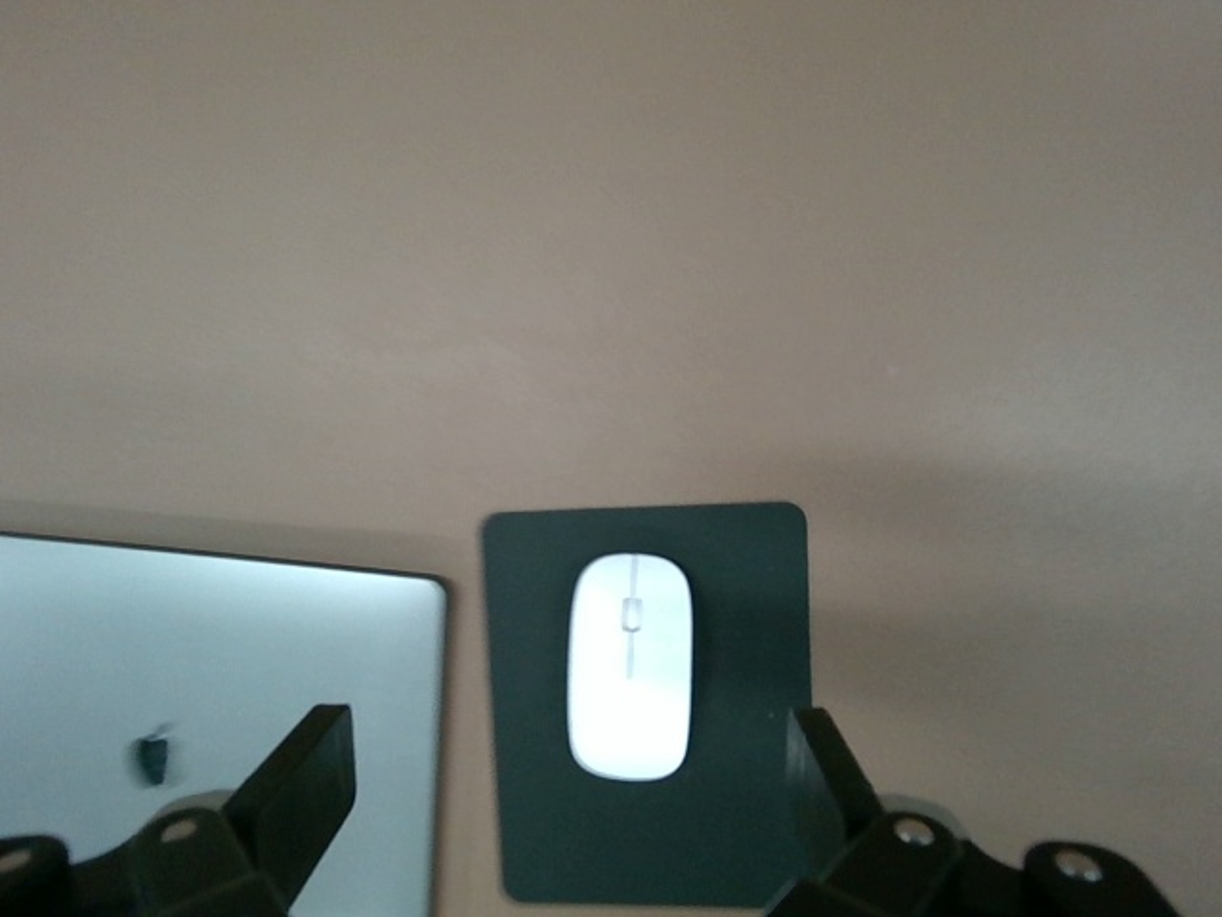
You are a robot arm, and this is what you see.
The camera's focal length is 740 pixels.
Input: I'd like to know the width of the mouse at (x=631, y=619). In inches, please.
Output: About 2.3in across.
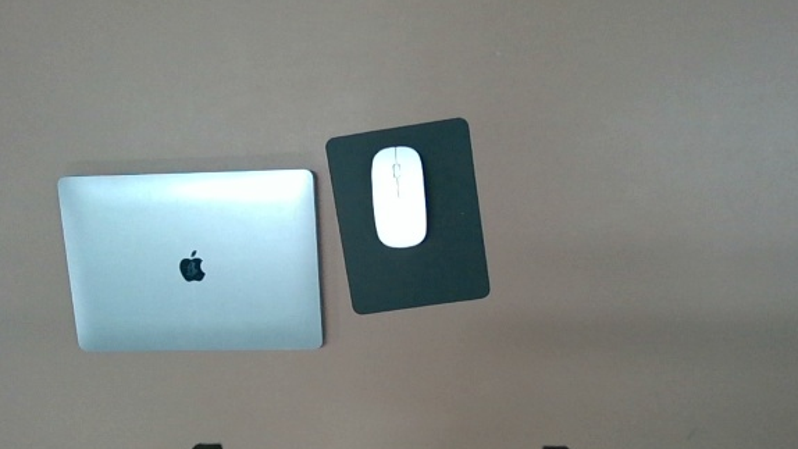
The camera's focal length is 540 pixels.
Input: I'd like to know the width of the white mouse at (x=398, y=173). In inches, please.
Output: About 2.3in across.
